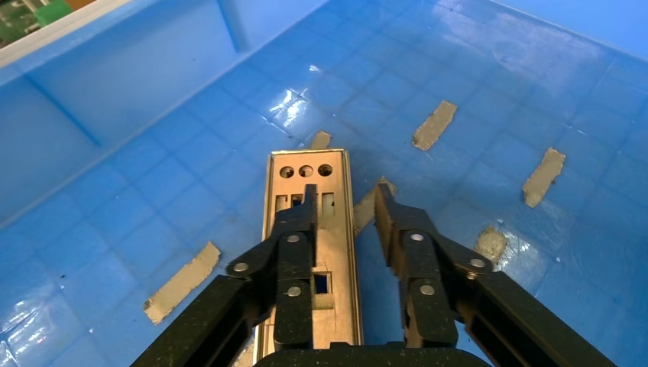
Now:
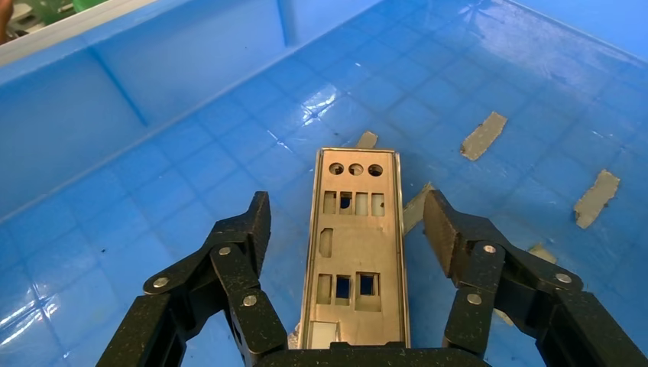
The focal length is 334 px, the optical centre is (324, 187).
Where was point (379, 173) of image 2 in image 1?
[329, 173]
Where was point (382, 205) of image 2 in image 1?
[333, 204]
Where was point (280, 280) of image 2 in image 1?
hidden
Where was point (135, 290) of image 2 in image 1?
[97, 313]
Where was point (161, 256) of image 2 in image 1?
[122, 276]
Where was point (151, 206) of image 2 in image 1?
[110, 227]
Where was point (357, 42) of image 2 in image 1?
[308, 43]
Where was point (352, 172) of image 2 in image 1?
[303, 174]
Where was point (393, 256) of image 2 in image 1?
[346, 254]
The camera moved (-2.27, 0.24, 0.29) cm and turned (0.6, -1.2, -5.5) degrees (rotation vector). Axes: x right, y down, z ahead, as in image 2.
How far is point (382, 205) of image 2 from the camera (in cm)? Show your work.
Match in image 1: (333, 204)
Lens distortion: small
Without the rotation = (333, 204) rotated by (-0.6, 1.2, 5.5) degrees = (338, 209)
Disparity in x = 338 - 382 = -44 px
Pixels from centre = 338 - 324 = 14 px
Depth = (focal length × move right - pixels from centre × move ahead) / disparity = (334 × (-2.27) - 14 × 0.29) / (-44) = (-758.18 - 4.06) / (-44) = -762.24 / (-44) = 17.3 cm
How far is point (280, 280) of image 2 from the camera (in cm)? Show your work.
Match in image 1: hidden, so can't triangulate
Estimated depth ≈ 17.1 cm
